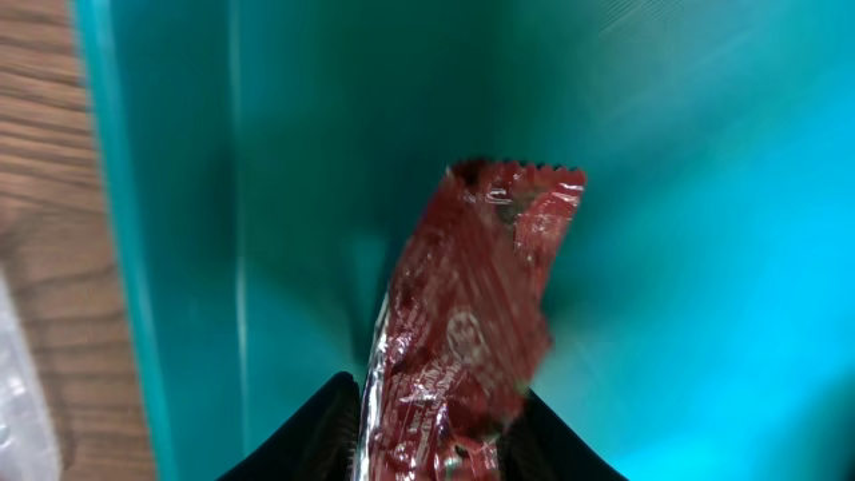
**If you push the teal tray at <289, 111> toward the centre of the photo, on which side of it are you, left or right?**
left

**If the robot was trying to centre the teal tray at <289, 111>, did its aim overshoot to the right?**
yes

